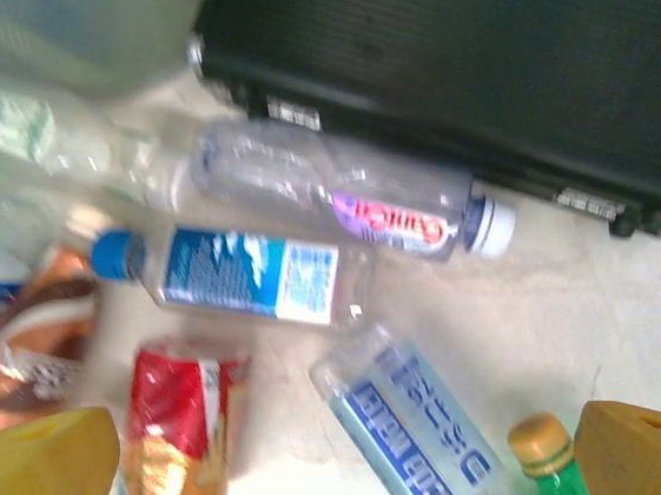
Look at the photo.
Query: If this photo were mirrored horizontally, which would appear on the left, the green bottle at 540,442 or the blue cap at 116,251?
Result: the green bottle
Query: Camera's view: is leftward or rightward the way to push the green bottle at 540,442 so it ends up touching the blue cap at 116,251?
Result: leftward
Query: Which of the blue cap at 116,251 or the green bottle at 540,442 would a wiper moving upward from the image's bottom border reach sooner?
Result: the green bottle
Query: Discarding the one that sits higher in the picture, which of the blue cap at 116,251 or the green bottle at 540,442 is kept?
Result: the green bottle
